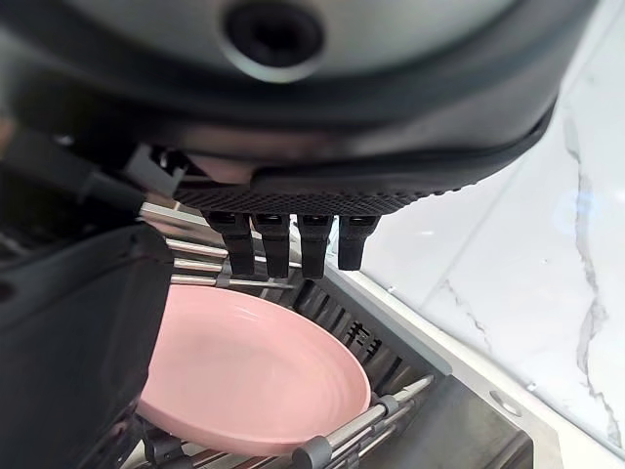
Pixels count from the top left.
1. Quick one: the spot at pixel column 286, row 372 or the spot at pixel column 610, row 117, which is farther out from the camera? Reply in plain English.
In terms of distance to the camera, between the spot at pixel column 610, row 117 and the spot at pixel column 286, row 372 the larger belongs to the spot at pixel column 610, row 117.
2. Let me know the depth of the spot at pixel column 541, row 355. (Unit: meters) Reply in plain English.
From where the picture was taken, the spot at pixel column 541, row 355 is about 0.356 meters away.
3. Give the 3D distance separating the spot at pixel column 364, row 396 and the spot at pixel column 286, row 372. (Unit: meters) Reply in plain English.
The spot at pixel column 286, row 372 lies at a distance from the spot at pixel column 364, row 396 of about 0.069 meters.
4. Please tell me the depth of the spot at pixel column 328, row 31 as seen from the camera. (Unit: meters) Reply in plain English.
Looking through the camera, the spot at pixel column 328, row 31 is about 0.042 meters away.
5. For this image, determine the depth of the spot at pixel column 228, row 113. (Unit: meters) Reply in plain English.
The distance from the camera to the spot at pixel column 228, row 113 is 0.050 meters.
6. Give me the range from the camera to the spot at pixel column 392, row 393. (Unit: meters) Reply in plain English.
Measured from the camera, the spot at pixel column 392, row 393 is 0.292 meters away.
